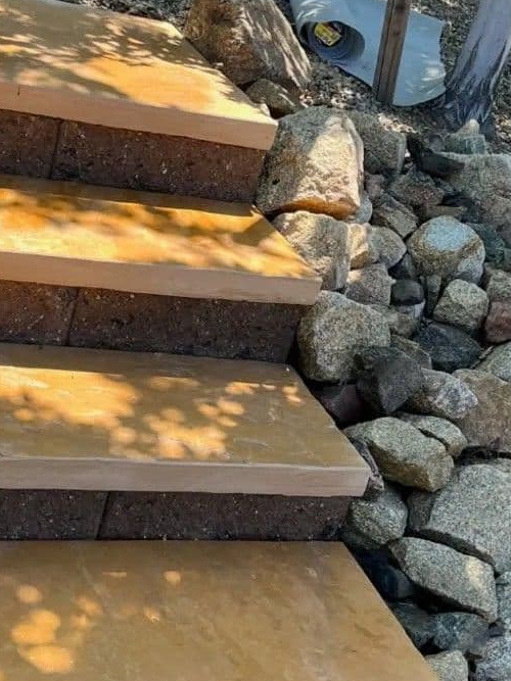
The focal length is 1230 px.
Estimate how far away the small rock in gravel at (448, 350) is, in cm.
428.9
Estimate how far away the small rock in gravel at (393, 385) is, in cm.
382.0
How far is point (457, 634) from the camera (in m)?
3.425
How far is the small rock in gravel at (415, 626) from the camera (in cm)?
343.2
